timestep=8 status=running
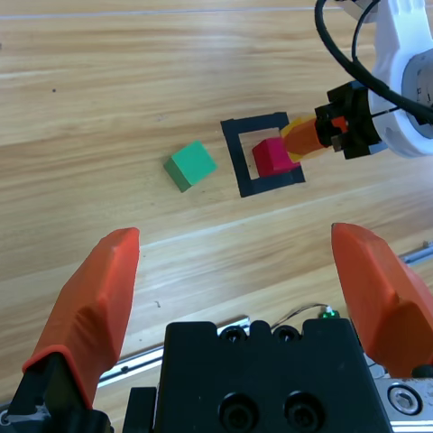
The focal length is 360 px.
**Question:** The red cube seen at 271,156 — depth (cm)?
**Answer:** approx. 43.2 cm

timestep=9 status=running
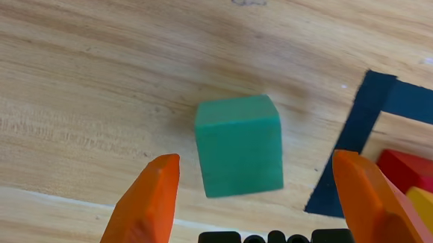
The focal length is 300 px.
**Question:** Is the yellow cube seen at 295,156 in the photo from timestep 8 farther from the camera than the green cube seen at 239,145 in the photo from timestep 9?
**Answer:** yes

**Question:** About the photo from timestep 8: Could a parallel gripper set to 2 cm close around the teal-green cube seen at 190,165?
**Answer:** no

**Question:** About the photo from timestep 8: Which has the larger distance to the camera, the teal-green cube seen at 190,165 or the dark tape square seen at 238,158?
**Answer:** the dark tape square

